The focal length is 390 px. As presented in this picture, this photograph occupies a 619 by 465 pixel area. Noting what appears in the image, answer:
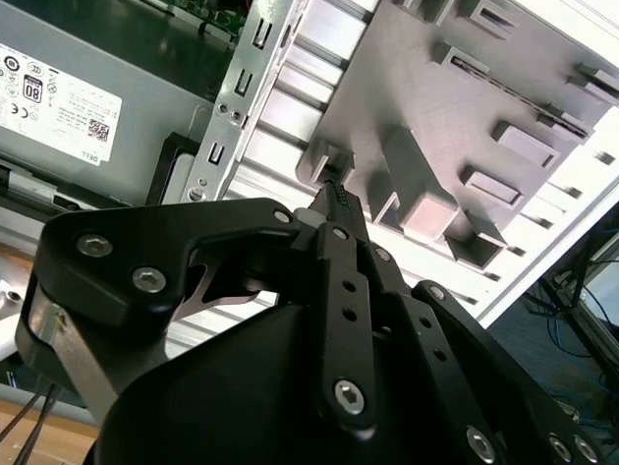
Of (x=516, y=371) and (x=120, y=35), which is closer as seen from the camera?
(x=516, y=371)

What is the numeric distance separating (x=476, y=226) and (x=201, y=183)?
270mm

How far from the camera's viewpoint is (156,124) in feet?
0.648

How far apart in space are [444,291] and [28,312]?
0.114 meters

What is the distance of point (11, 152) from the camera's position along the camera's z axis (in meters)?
0.208

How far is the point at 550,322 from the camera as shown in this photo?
157.2cm

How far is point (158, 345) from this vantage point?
0.254ft

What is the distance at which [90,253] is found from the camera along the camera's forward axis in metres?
0.075

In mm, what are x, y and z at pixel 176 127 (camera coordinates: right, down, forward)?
(-68, -54, 198)

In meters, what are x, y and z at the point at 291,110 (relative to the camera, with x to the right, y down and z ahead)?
(-0.016, -0.109, 0.348)

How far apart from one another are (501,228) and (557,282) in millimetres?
1231

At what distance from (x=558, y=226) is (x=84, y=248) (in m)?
0.447

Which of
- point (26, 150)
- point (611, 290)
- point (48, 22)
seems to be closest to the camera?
point (48, 22)

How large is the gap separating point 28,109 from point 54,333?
0.561 feet

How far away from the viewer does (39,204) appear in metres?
0.214

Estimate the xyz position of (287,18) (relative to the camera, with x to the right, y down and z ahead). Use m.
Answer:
(-0.009, -0.088, 0.158)

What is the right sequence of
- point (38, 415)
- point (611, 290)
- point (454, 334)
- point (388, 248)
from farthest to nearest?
point (611, 290) → point (38, 415) → point (388, 248) → point (454, 334)

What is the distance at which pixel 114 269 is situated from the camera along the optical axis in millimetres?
74

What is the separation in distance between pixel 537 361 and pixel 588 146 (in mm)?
1668

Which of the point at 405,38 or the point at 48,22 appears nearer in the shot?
the point at 48,22

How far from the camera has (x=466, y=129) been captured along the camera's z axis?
0.345m

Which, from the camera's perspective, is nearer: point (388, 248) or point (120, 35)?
point (120, 35)

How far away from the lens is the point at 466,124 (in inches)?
13.51
